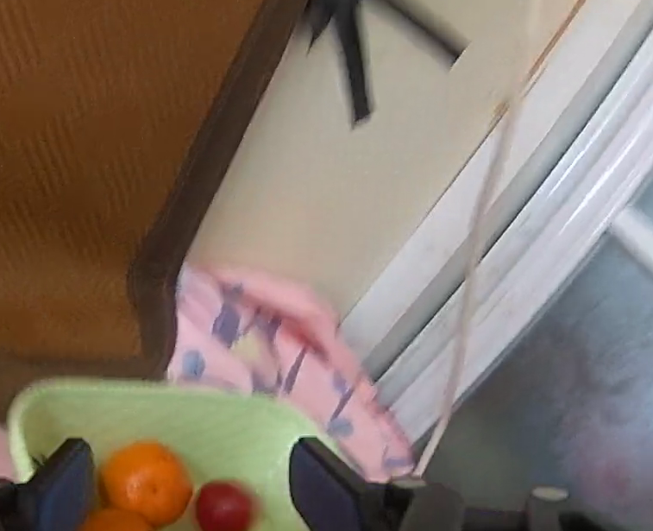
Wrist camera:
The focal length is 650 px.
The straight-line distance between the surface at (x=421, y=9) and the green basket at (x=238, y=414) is 282 mm.
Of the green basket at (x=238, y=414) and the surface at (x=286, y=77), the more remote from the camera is the surface at (x=286, y=77).
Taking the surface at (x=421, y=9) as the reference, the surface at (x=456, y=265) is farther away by 157 mm.
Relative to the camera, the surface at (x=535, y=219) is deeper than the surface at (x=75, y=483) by 415 mm.
